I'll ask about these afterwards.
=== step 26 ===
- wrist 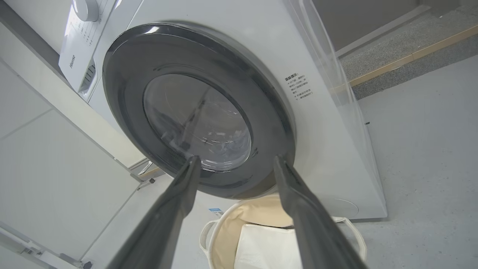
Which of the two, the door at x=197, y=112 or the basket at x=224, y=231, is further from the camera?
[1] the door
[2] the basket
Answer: 2
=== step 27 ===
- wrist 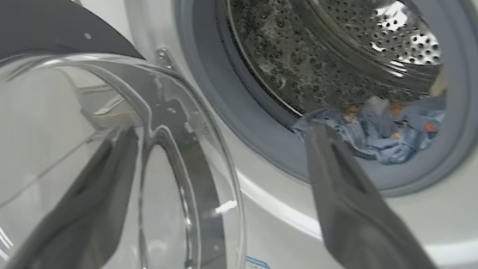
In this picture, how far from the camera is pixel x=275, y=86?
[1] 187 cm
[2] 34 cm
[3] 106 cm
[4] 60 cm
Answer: 4
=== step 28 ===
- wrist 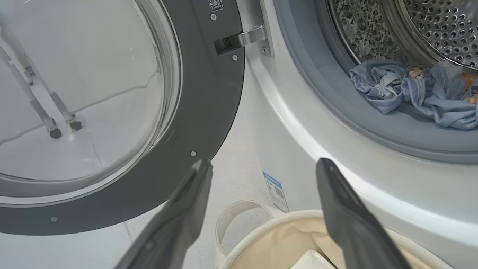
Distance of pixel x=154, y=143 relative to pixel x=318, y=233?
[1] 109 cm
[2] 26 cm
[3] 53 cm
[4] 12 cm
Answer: 2
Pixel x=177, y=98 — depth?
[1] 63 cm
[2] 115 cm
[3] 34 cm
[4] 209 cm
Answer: 3
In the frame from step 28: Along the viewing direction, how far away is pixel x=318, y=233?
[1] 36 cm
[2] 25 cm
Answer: 1
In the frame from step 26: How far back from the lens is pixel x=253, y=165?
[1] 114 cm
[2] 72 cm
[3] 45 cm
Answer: 3
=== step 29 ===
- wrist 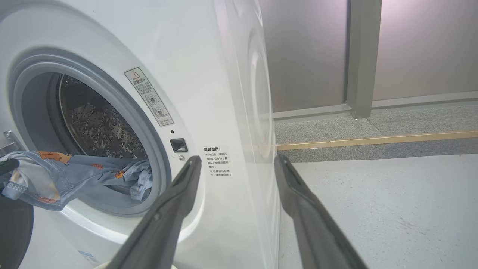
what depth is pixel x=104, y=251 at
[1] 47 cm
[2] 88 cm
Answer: 1
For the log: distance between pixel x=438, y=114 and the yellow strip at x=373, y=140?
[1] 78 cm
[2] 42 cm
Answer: 2
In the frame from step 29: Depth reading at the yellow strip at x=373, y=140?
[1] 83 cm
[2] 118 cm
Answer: 1
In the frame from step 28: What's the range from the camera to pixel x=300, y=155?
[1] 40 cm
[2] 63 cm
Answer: 1
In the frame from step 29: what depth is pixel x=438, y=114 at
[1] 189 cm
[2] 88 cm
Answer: 2
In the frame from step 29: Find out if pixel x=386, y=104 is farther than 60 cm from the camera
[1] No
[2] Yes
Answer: 2
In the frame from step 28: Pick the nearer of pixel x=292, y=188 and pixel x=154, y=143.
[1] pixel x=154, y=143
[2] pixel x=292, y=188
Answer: 1
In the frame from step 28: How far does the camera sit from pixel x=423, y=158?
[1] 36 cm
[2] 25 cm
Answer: 2
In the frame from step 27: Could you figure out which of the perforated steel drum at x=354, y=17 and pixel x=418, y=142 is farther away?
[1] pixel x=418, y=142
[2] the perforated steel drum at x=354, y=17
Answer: 2
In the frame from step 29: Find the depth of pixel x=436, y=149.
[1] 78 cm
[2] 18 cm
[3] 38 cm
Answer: 1
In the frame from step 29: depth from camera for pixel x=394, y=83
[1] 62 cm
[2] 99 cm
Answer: 2
